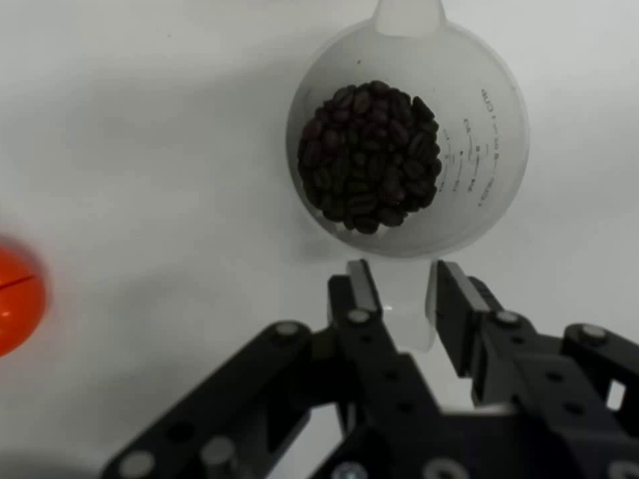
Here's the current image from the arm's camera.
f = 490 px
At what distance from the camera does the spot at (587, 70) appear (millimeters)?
It's 270mm away.
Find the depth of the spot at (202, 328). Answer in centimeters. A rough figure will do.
Depth: 28cm.
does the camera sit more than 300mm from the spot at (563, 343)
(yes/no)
no
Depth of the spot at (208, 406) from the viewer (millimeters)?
Looks like 93mm.
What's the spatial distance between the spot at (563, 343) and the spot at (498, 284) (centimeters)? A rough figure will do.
Roughly 15cm in a straight line.
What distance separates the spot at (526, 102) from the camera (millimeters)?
Depth: 271mm.
